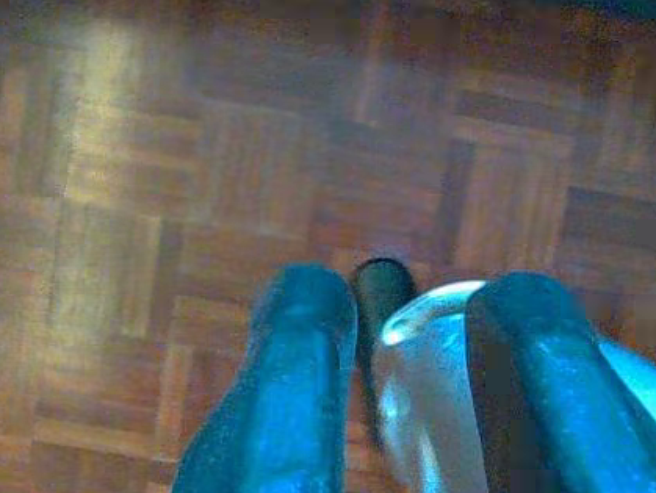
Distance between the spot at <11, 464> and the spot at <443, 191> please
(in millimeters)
517 millimetres
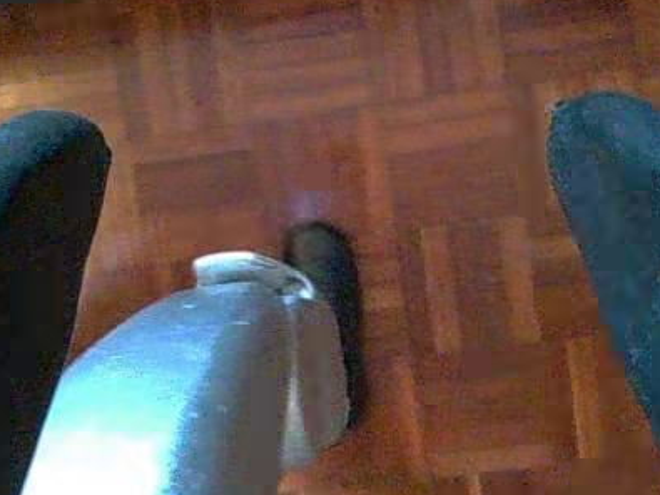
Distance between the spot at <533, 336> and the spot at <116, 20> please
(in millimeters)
498 millimetres
